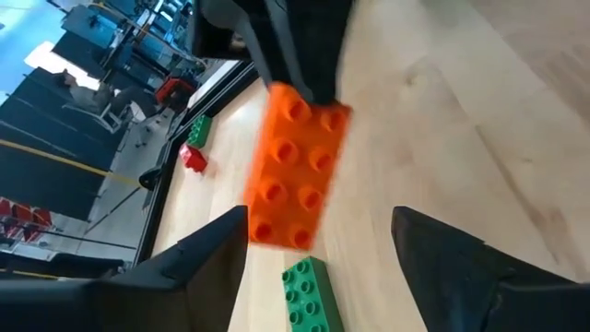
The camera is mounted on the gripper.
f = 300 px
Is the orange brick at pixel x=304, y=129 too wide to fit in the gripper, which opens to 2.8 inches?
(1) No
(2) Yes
(1) No
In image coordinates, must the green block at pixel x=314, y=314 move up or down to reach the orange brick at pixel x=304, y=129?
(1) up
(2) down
(1) up
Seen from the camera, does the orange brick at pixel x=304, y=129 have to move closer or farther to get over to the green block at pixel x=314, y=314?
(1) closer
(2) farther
(2) farther
